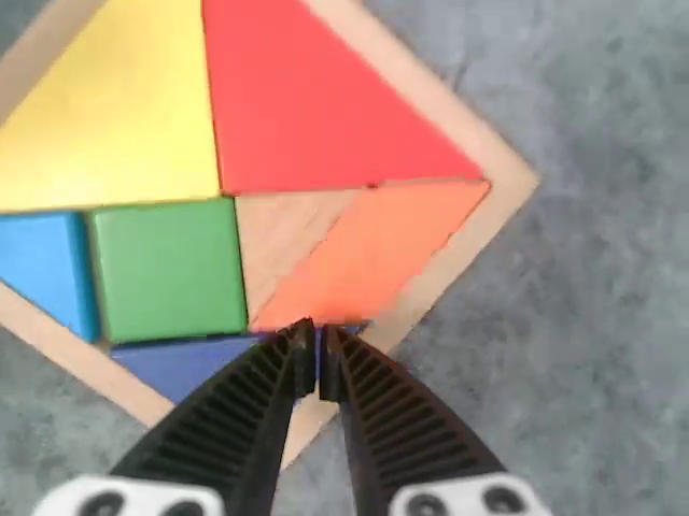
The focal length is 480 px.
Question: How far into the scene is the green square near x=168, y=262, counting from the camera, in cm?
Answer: 12.3 centimetres

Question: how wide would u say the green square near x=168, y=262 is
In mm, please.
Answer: 36 millimetres

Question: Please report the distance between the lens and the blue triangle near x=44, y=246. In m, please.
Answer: 0.121 metres

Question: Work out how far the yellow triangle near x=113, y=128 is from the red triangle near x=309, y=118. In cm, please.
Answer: 4.7 centimetres

